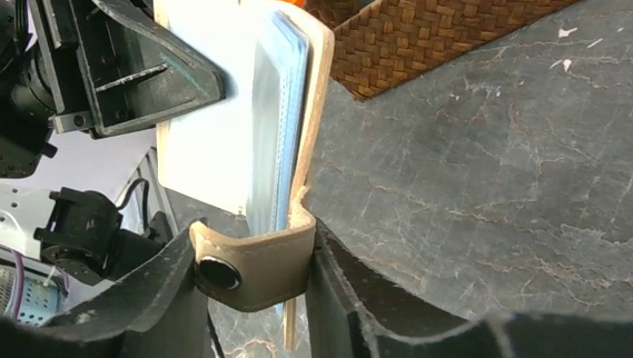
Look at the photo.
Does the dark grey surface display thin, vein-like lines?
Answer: Yes, the dark grey surface displays thin, vein-like lines.
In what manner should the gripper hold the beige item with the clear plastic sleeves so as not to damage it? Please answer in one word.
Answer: Gently
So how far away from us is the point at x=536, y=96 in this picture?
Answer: About 31.0 cm
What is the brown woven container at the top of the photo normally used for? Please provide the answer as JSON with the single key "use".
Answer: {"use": "storing or carrying items"}
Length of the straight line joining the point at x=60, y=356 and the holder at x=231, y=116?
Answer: About 18.0 cm
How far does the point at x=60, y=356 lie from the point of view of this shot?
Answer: About 4.1 cm
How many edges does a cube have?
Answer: A cube has twelve edges.
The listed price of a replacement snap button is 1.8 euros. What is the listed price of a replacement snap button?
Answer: The listed price of a replacement snap button is 1.8 euros.
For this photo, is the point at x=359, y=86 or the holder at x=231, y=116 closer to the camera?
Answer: The holder at x=231, y=116
